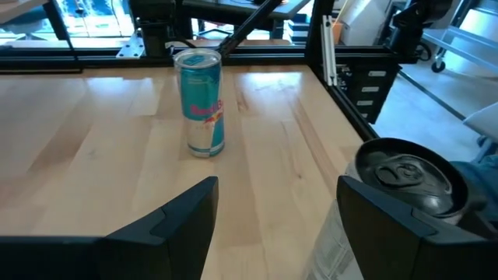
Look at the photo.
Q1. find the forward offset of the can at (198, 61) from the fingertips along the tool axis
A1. 20.2 centimetres

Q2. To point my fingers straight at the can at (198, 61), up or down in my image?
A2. up

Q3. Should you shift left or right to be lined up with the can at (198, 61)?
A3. left

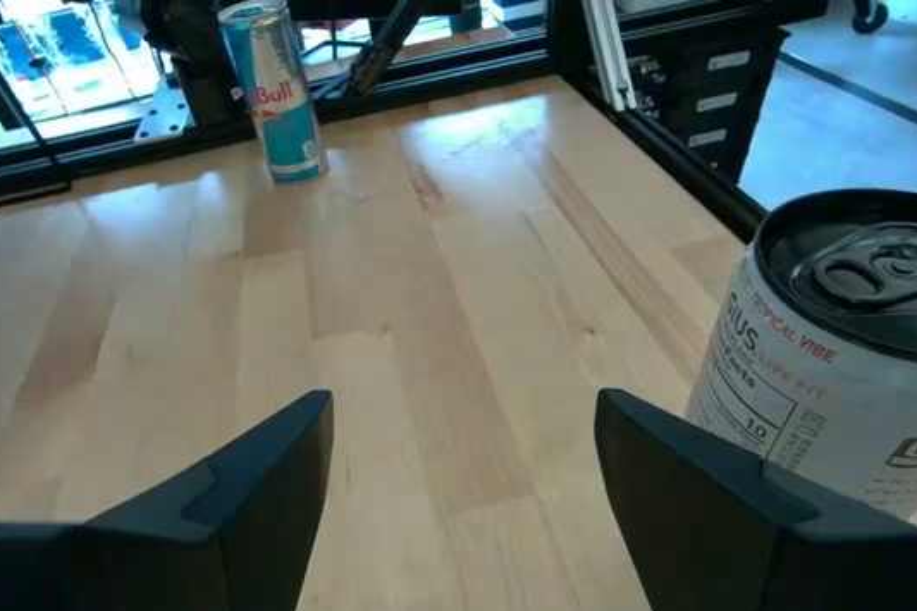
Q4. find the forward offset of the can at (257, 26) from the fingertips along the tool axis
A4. 34.5 centimetres

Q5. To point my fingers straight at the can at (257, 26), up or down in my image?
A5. up

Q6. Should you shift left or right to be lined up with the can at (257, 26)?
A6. left

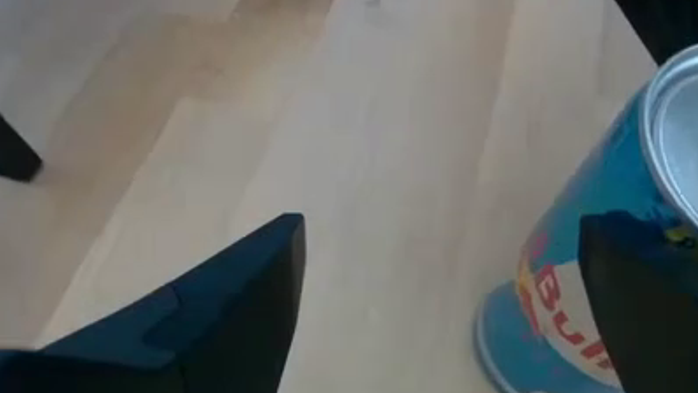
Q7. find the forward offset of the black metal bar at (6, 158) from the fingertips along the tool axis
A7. 11.2 centimetres

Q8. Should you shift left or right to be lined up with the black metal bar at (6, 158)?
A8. left

